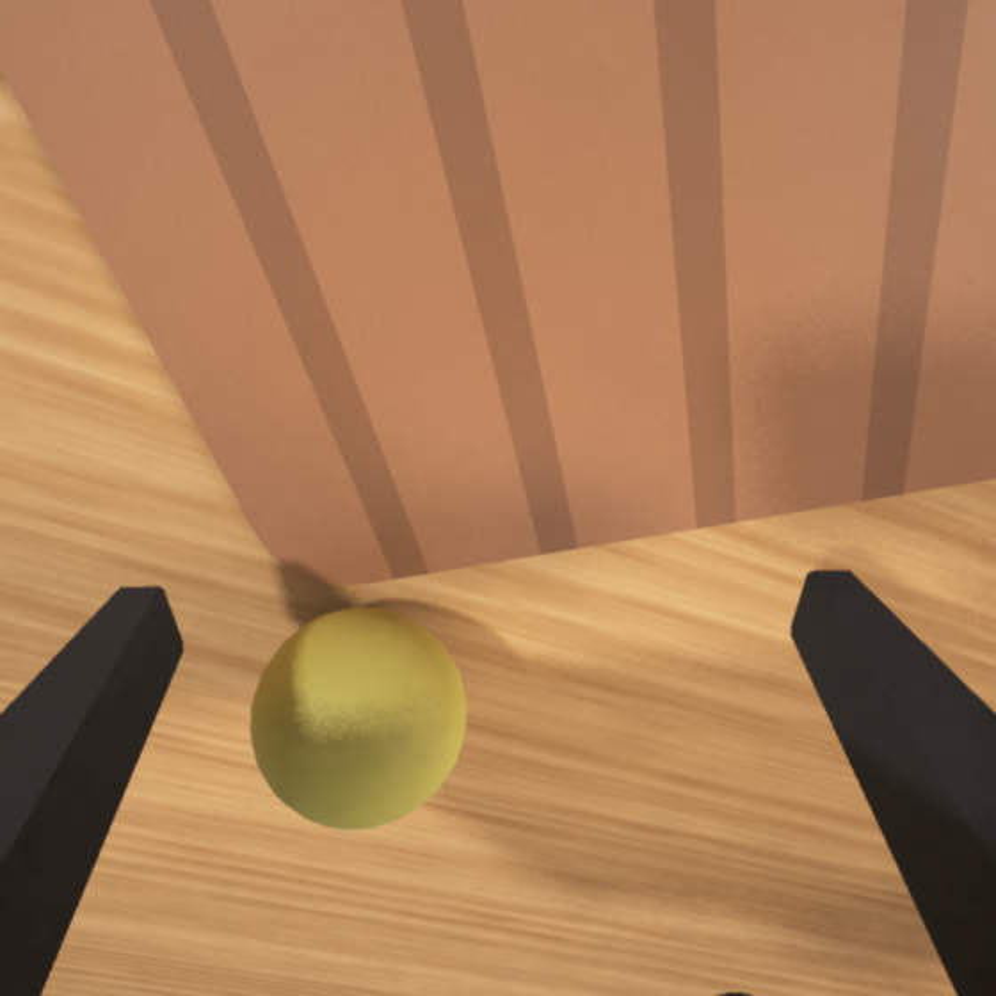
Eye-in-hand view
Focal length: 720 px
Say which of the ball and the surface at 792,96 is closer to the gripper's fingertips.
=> The ball.
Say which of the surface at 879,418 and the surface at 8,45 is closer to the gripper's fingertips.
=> The surface at 879,418.
